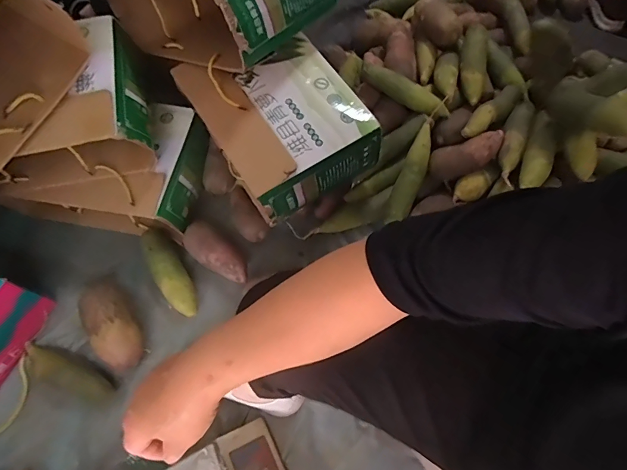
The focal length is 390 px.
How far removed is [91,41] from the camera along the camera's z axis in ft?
2.452

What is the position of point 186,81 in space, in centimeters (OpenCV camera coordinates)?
(-24.1, -29.4, 77.2)

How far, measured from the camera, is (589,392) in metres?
0.225

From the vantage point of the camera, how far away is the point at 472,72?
2.853 feet

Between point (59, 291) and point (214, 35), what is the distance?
60.3 cm

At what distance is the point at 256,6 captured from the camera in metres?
0.644

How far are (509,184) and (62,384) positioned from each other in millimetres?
915

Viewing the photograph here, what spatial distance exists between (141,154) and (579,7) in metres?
1.338

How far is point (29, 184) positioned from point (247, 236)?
0.430 m

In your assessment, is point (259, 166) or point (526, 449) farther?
point (259, 166)

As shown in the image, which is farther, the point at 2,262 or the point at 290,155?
the point at 2,262

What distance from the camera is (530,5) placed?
1184mm

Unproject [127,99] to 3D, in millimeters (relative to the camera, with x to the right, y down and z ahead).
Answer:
(-335, -249, 745)

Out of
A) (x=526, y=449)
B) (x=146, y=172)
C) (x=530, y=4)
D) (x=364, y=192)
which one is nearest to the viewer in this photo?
(x=526, y=449)

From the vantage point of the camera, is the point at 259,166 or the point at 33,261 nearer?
the point at 259,166

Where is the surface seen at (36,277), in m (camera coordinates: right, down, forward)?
(-0.558, 0.086, 0.848)

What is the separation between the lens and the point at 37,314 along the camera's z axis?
0.805 metres

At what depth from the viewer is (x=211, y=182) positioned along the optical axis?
903mm

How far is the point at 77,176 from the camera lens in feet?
2.662

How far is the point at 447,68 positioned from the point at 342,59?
0.286m

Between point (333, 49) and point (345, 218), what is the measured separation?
46.5 centimetres

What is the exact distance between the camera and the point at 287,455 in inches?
27.35

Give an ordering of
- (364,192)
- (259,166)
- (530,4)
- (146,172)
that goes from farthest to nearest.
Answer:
(530,4), (364,192), (146,172), (259,166)
